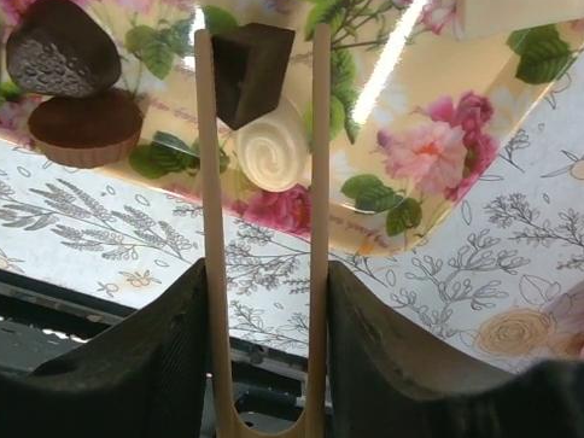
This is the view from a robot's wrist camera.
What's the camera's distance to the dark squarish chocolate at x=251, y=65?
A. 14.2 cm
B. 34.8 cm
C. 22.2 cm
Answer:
A
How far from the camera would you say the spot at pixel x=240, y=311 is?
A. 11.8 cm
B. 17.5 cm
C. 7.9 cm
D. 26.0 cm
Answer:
D
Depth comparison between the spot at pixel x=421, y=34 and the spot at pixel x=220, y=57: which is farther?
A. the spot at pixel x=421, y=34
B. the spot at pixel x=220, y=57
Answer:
A
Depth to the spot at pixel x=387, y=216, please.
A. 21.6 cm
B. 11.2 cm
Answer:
A
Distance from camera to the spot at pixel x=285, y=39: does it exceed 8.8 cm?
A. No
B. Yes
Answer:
B
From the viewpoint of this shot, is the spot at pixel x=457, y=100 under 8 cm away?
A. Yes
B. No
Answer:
B
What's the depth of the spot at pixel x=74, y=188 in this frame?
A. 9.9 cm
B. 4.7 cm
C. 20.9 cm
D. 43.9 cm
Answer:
C
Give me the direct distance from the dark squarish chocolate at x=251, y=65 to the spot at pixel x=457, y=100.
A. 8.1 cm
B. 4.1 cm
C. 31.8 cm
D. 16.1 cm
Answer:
A
